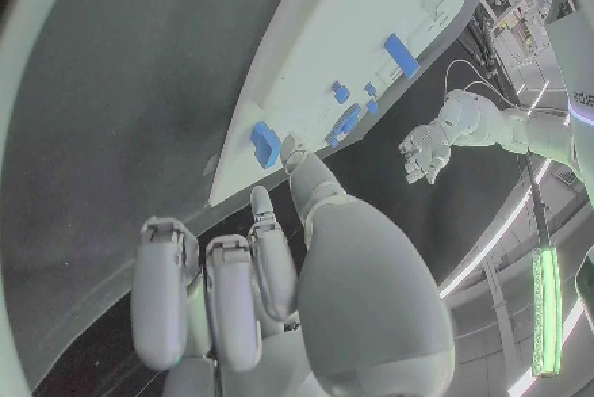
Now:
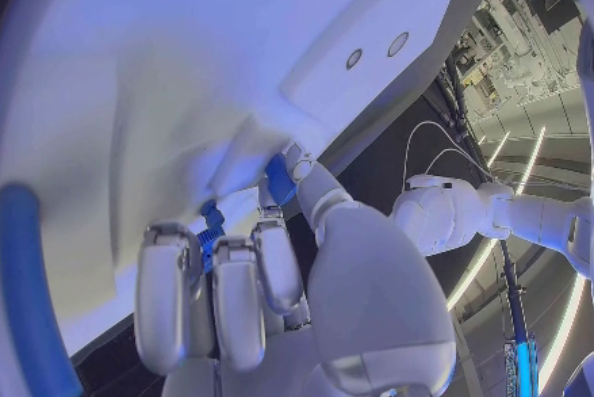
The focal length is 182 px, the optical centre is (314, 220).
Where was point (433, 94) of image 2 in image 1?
[467, 37]
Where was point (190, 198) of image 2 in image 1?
[368, 75]
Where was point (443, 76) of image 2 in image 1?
[473, 23]
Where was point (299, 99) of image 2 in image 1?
[409, 43]
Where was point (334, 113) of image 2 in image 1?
[413, 50]
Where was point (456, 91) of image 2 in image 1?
[484, 36]
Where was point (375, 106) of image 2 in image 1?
[426, 48]
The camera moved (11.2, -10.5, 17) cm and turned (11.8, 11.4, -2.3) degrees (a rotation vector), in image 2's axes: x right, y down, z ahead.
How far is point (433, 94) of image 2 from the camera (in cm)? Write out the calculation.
Match in image 1: (467, 37)
Lens distortion: too large to triangulate
Estimated depth ~ 54.1 cm
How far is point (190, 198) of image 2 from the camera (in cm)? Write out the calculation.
Match in image 1: (368, 75)
Lens distortion: too large to triangulate
Estimated depth ~ 9.7 cm
